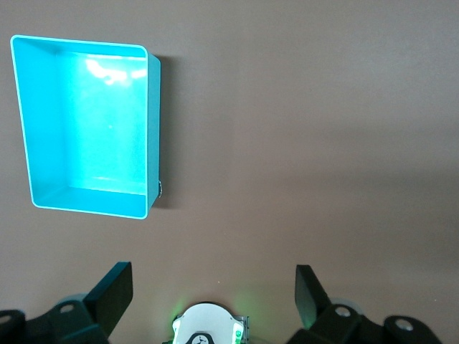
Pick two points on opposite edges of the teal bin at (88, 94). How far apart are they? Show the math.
Physical size: about 25.6 cm
Edge pixels: (22, 126), (158, 126)
Size in pixels = 158 - 22 = 136 px
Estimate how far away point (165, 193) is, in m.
0.643
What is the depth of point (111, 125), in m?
0.606
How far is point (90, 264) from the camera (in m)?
0.711
